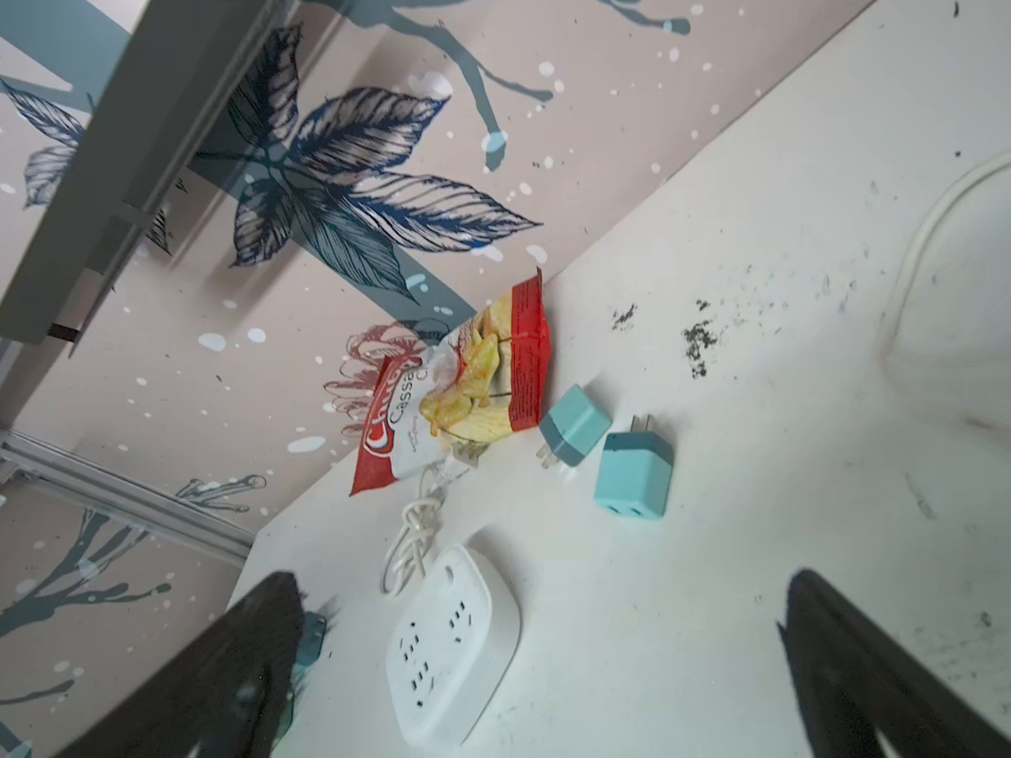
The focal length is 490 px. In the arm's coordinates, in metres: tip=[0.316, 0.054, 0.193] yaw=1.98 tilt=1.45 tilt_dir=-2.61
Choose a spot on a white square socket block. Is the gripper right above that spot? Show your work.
White square socket block: at (454, 638)
Going straight down, the gripper lands: below the image
Offset right in the image ≈ -0.217 m
Offset up in the image ≈ 0.095 m
Image right, in the arm's axes = (cos(yaw), sin(yaw)) = (cos(1.98), sin(1.98)) = (-0.398, 0.917)
Image up, in the arm's axes = (-sin(yaw), cos(yaw)) = (-0.917, -0.398)
Move = offset right × image right + offset up × image up = -0.217 × (-0.398, 0.917) + 0.095 × (-0.917, -0.398) = (-0.001, -0.237) m
Goal = tip + move = (0.316, 0.054) + (-0.001, -0.237) = (0.315, -0.183) m
Length of the move = √((-0.001)² + (-0.237)²) = 0.237 m
Lined up (within 0.02 m)? 0.237 ≥ 0.02, so no
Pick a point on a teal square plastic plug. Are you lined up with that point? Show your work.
Teal square plastic plug: at (639, 456)
Going straight down, the gripper lands: below the image
Offset right in the image ≈ -0.056 m
Offset up in the image ≈ 0.147 m
Image right, in the arm's axes = (cos(yaw), sin(yaw)) = (cos(1.98), sin(1.98)) = (-0.398, 0.917)
Image up, in the arm's axes = (-sin(yaw), cos(yaw)) = (-0.917, -0.398)
Move = offset right × image right + offset up × image up = -0.056 × (-0.398, 0.917) + 0.147 × (-0.917, -0.398) = (-0.113, -0.110) m
Goal = tip + move = (0.316, 0.054) + (-0.113, -0.110) = (0.203, -0.056) m
Length of the move = √((-0.113)² + (-0.110)²) = 0.158 m
Lined up (within 0.02 m)? 0.158 ≥ 0.02, so no
